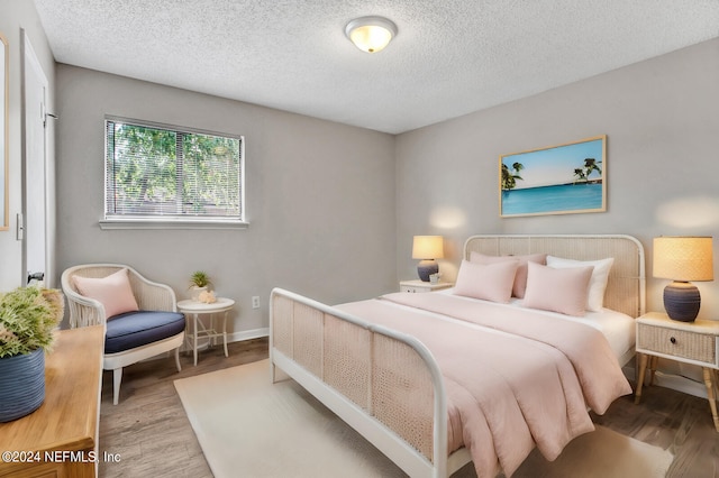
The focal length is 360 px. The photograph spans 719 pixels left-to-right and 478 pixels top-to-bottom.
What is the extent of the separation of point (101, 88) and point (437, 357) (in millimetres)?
3394

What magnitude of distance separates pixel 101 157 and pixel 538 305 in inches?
147

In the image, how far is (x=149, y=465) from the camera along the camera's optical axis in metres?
1.82

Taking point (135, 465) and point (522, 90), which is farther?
point (522, 90)

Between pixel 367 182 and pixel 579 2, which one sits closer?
pixel 579 2

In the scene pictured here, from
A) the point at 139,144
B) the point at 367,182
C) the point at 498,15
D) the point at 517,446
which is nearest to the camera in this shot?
the point at 517,446

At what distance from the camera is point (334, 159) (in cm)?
444

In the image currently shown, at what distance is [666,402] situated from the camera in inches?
98.4

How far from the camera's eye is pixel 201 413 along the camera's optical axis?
232 cm

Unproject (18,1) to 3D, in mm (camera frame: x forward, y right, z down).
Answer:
(1790, -1697, -1182)

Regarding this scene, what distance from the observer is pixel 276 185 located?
3973 mm

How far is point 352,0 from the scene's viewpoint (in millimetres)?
2104

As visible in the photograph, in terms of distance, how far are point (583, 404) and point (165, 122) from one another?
377 cm

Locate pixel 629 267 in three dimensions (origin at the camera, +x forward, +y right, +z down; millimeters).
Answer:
(2865, 2152, 228)

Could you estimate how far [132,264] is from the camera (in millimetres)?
3158

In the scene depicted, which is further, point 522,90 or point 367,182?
point 367,182

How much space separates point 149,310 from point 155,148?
57.4 inches

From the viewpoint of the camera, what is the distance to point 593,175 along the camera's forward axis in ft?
10.2

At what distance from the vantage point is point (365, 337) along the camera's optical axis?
1.75 meters

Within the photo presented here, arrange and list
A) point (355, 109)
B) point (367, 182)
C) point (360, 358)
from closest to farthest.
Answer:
1. point (360, 358)
2. point (355, 109)
3. point (367, 182)

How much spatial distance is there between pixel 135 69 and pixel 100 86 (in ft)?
1.15

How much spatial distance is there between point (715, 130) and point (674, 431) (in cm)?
203

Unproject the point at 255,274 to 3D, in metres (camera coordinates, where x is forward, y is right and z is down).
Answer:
(3.82, -1.10, 0.38)
